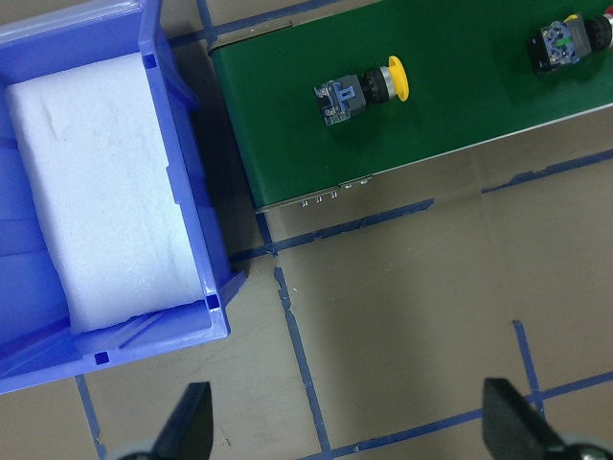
| depth at the point at (147, 233) | 17.8 in. |
| range to the point at (459, 340) | 19.3 in. |
| sensor-to-point at (270, 23) distance | 18.7 in. |
| the point at (597, 181) distance to camera | 19.1 in. |
